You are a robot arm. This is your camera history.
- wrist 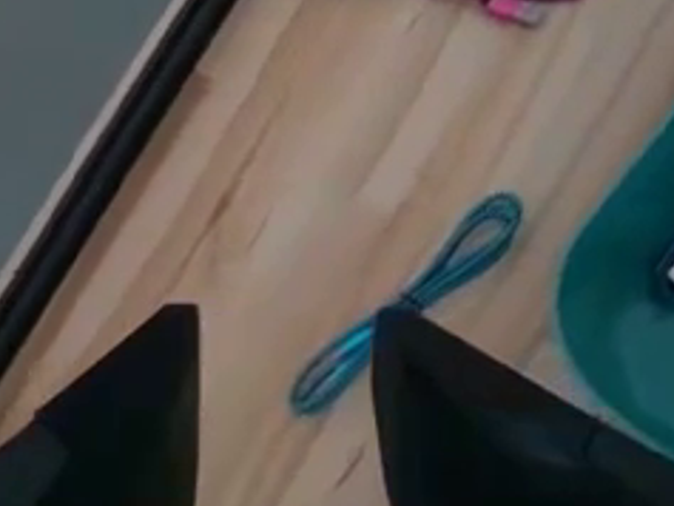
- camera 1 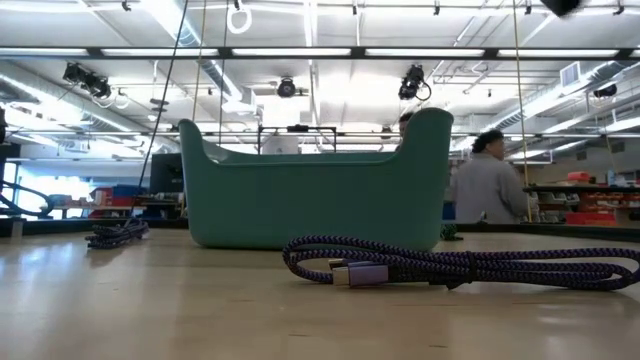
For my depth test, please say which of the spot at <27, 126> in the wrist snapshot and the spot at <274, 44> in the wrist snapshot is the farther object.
The spot at <27, 126> in the wrist snapshot.
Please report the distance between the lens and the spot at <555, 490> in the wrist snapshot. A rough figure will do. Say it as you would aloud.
Seven centimetres.
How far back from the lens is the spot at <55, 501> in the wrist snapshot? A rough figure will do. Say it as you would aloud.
Six centimetres.
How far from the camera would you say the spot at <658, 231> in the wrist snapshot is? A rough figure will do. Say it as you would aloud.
Forty-five centimetres.
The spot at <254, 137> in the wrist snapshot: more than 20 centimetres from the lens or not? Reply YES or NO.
YES.
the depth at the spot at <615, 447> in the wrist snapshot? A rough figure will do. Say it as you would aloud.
Eight centimetres.
